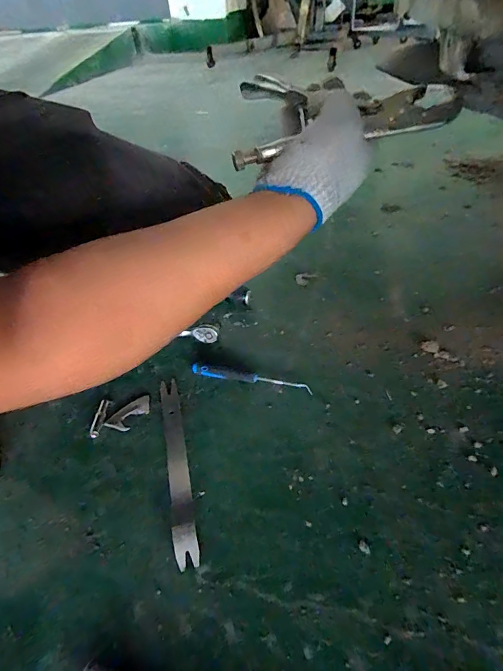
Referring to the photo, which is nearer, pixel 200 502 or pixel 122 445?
pixel 200 502

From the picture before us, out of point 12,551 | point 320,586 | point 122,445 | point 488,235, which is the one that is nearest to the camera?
point 320,586

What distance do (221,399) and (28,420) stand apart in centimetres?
24.3

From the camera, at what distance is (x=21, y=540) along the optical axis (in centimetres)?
37.8

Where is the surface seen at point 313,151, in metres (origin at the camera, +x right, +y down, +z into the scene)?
(0.048, -0.142, 0.298)

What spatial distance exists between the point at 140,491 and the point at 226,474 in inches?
3.61

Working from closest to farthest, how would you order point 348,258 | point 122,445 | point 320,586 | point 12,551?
point 320,586
point 12,551
point 122,445
point 348,258

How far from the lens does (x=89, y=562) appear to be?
0.357 meters

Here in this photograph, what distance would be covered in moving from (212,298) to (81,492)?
280mm

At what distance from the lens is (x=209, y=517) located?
0.380 meters

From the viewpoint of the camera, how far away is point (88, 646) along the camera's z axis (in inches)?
12.06

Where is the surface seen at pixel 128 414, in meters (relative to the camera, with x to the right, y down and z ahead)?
(-0.152, 0.098, 0.474)

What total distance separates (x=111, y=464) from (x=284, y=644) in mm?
245

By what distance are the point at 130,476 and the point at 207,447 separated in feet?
0.289

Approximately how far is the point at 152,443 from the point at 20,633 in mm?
192

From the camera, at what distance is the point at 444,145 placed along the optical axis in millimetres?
1068

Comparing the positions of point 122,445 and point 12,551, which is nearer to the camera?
point 12,551

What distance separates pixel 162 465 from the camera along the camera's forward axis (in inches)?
16.78

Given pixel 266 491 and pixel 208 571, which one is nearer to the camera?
pixel 208 571

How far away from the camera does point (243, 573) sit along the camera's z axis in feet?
1.126

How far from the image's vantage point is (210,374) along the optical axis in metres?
0.514

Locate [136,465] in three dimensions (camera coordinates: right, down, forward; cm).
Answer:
(-12.9, 14.4, 42.9)

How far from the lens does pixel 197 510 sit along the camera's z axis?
1.265ft
